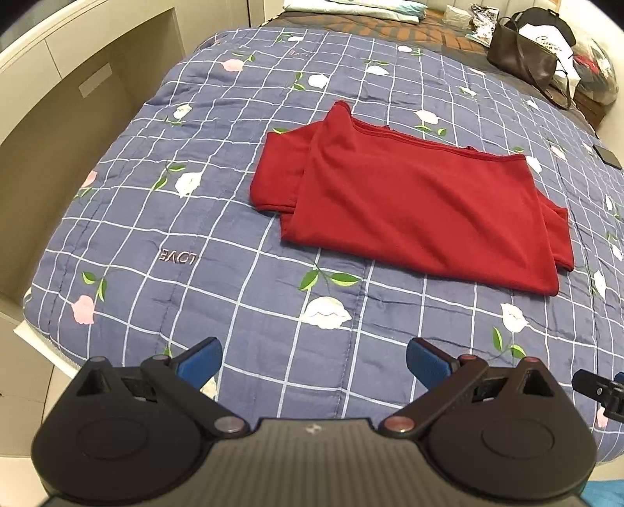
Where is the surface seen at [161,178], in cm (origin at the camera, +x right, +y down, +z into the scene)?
(-24.8, -15.1, 40.3)

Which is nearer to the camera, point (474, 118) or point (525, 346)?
point (525, 346)

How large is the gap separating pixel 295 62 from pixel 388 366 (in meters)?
0.67

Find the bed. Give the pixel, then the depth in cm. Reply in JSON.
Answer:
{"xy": [234, 218], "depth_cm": 36.8}

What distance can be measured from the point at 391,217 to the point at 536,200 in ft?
0.91

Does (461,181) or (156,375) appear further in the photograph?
(461,181)

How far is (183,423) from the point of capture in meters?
0.06

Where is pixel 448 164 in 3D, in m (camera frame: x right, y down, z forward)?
(0.218, -0.174, 0.412)

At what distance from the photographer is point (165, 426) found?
0.05 metres

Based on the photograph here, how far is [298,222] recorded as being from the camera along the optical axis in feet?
1.11

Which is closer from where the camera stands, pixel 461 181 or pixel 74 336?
pixel 74 336

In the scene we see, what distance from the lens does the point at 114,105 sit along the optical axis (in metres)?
1.20

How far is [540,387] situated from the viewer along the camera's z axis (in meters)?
0.07

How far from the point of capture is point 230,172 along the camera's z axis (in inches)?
16.29

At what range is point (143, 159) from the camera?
42.3 cm

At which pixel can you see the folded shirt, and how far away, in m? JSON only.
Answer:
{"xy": [413, 203], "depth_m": 0.357}

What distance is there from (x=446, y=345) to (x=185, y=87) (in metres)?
0.71

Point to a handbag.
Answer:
(522,59)

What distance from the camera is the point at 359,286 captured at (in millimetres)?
335

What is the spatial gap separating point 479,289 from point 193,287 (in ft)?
1.17
